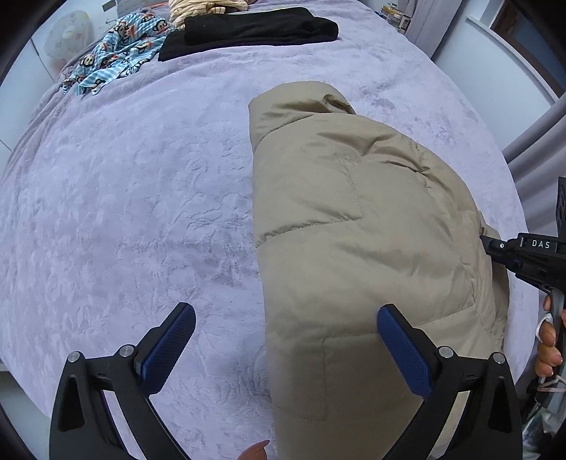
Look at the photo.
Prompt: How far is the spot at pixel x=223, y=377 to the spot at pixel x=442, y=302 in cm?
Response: 21.1

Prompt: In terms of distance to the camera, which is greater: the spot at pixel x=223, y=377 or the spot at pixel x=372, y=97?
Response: spot at pixel x=372, y=97

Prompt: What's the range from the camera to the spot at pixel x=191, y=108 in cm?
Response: 29.8

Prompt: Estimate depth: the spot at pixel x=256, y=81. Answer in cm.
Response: 31.7

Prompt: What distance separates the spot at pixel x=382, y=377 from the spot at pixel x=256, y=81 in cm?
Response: 44.7

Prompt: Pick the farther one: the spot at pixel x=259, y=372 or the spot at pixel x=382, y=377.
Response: spot at pixel x=259, y=372

